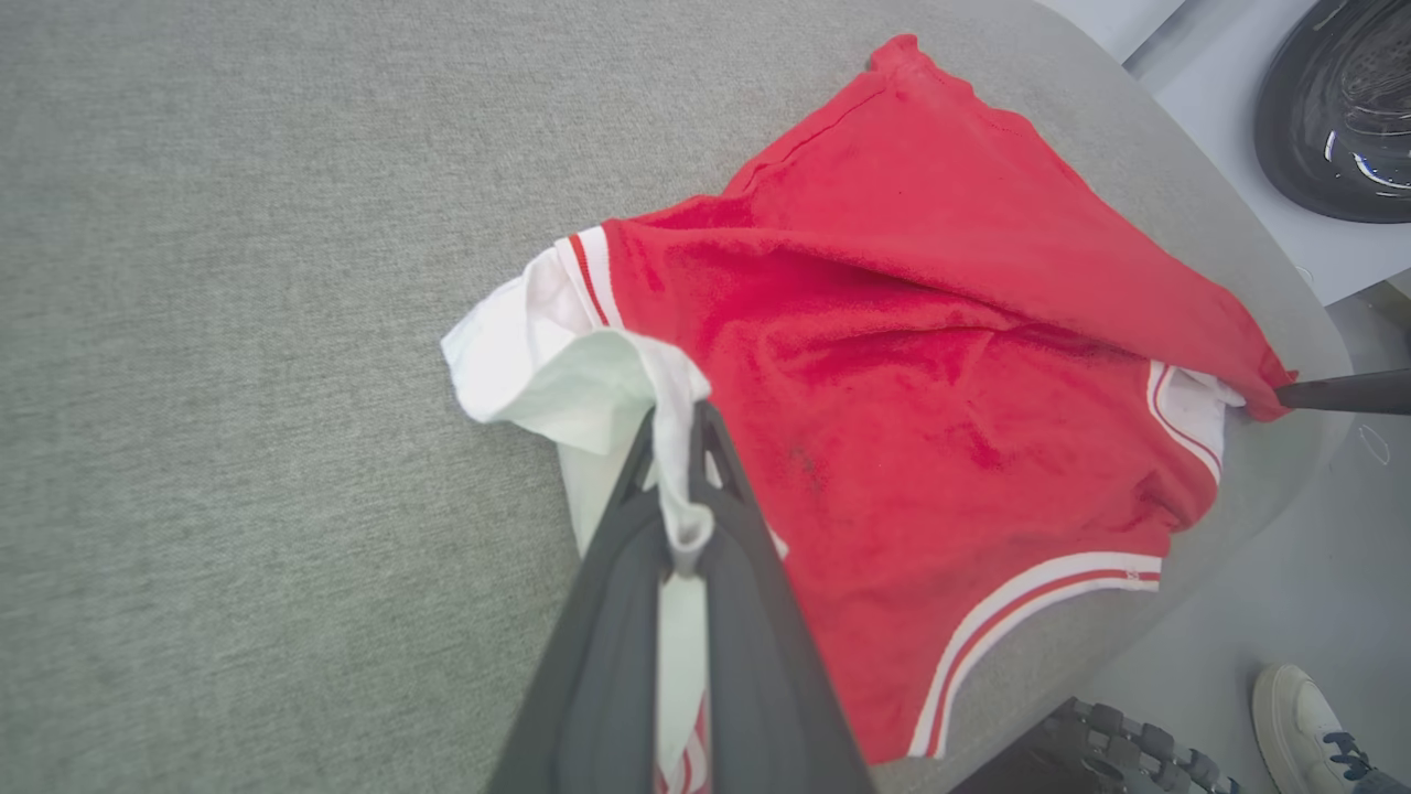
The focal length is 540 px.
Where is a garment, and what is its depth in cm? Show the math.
Location: (977, 365)
Edge pixels: (794, 128), (1093, 589)
Apparent span = √((1093 - 794)² + (589 - 128)²) = 549 px
Actual span ≈ 24.0 cm
Distance from the camera = focal length · actual span / apparent span = 540 · 24.0 / 549 = 23.6 cm
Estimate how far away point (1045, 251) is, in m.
0.262
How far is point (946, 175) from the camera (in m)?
0.277
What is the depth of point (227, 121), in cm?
17.5
